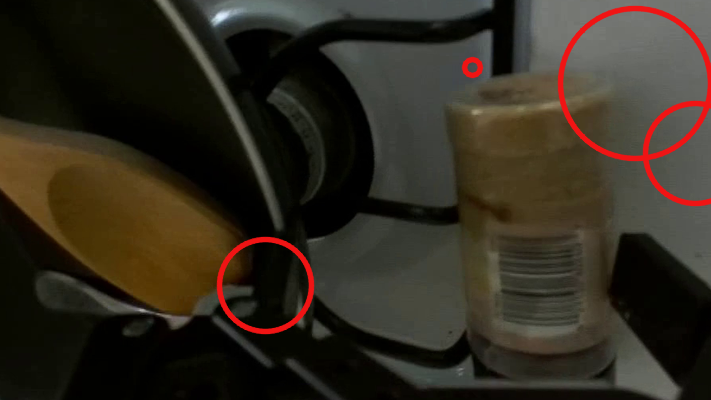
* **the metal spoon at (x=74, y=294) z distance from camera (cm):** 28.3
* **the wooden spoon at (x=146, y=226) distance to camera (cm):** 21.0
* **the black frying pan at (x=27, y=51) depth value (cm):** 23.7
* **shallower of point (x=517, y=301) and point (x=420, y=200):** point (x=517, y=301)
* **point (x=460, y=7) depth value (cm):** 19.9
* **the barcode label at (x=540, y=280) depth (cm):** 16.7
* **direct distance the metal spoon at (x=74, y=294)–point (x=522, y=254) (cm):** 22.0
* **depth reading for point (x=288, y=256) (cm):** 14.2
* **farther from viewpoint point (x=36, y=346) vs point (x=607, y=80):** point (x=36, y=346)
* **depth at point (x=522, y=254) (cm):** 16.6
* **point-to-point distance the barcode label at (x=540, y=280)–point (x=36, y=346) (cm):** 25.2
